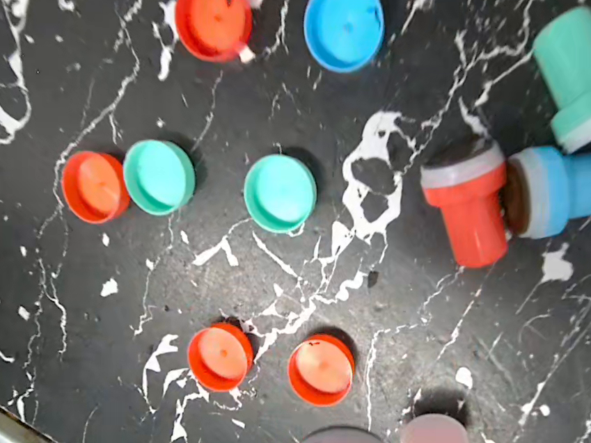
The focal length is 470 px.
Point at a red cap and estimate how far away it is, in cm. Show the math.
Location: (214, 21)
Edge pixels: (175, 16), (250, 16)
Apparent size = 250 − 175 = 75 px
Real size ≈ 2.7 cm
Depth = focal length × real size / apparent size = 470 × 2.7 / 75 = 16.9 cm
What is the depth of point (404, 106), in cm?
16.2
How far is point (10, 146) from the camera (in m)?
0.20
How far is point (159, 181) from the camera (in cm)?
18.4
